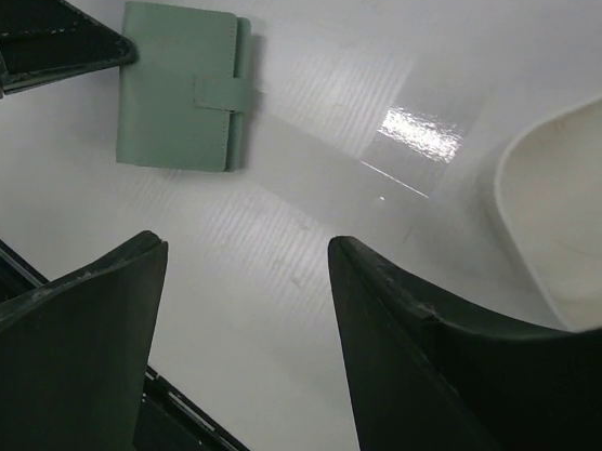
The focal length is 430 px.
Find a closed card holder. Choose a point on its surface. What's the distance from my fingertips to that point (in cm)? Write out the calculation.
Where the fingertips would meet: at (245, 241), depth ≈ 14.9 cm
Closed card holder: at (181, 83), depth ≈ 27.4 cm
Forward = object depth − fingertip depth = 27.4 − 14.9 = 12.5 cm
Right of the fingertips ≈ -4.4 cm
Down from the fingertips ≈ -8.6 cm
Total distance = √(forward² + right² + down²) = √(12.5² + (-4.4)² + (-8.6)²) = 15.8 cm
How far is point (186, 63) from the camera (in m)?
0.27
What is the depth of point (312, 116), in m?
0.29
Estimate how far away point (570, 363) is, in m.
0.04
